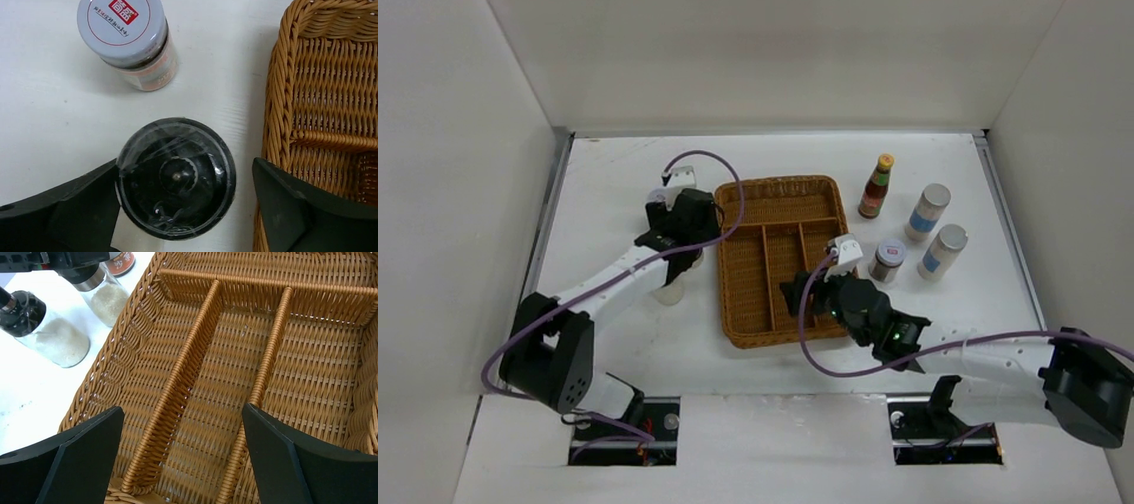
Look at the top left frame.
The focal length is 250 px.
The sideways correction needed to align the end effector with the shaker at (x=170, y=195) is 1 cm left.
